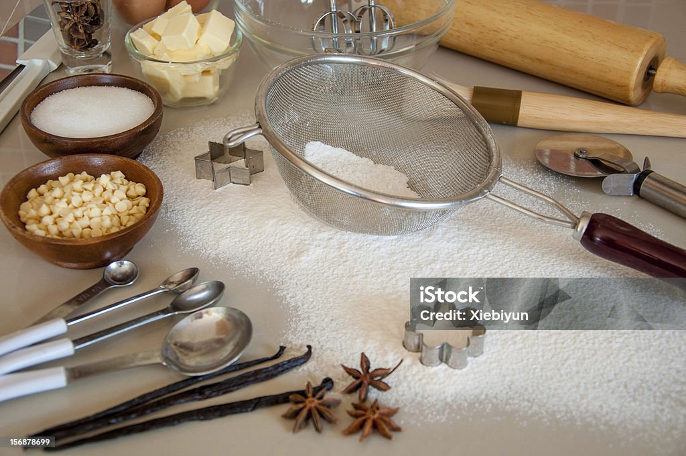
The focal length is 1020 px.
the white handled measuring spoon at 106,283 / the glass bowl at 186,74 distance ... 20.0 centimeters.
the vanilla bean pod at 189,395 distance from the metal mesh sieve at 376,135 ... 26.1 centimeters.
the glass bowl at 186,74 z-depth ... 75.4 centimeters.
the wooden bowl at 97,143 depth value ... 67.8 centimeters.
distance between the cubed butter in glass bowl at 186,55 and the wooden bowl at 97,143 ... 11.3 centimeters.
